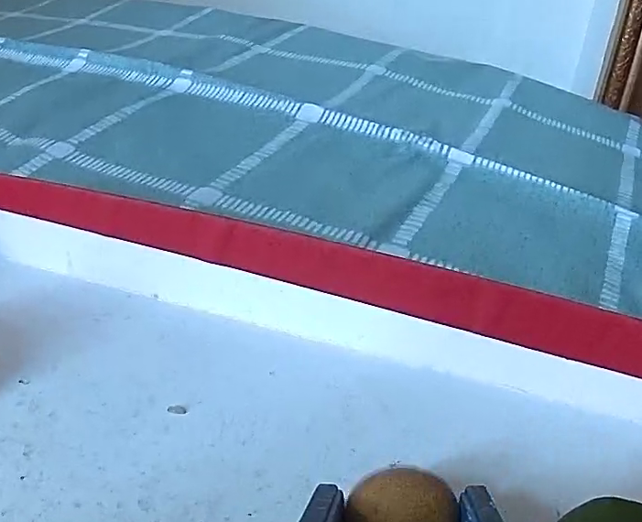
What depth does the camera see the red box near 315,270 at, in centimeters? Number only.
21.5

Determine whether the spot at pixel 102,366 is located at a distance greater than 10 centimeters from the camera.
yes

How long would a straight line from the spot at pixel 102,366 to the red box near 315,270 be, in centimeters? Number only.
7.3

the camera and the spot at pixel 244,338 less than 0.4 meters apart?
yes

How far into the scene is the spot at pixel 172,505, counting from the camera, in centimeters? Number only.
16.6

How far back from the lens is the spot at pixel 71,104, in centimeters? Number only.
38.1

